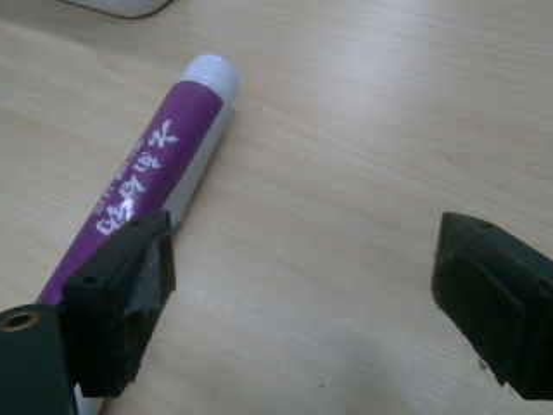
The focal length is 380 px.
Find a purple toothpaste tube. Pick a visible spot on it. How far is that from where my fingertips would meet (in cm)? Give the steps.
Where the fingertips would meet: pixel (298, 229), depth ≈ 11.2 cm
Purple toothpaste tube: pixel (154, 184), depth ≈ 13.9 cm
Forward = object depth − fingertip depth = 13.9 − 11.2 = 2.7 cm
Right of the fingertips ≈ -5.1 cm
Down from the fingertips ≈ -1.5 cm
Straight-line distance = √(forward² + right² + down²) = √(2.7² + (-5.1)² + (-1.5)²) = 6.0 cm
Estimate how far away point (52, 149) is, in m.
0.187
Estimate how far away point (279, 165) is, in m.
0.181
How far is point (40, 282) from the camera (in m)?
0.147
